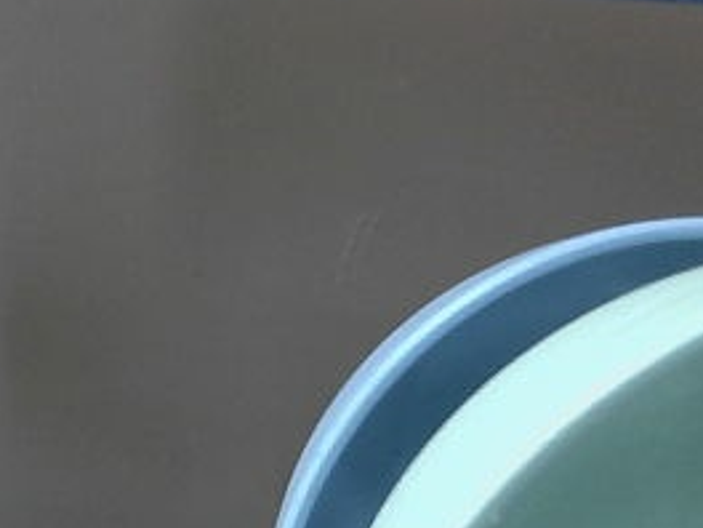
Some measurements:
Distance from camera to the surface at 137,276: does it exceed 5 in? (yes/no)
Yes.

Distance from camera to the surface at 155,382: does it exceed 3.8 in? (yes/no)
Yes.

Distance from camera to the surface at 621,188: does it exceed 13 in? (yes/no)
No.

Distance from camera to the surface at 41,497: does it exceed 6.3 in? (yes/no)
Yes.

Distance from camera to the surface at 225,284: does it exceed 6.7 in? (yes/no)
Yes.

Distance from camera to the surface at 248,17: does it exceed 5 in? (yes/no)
Yes.

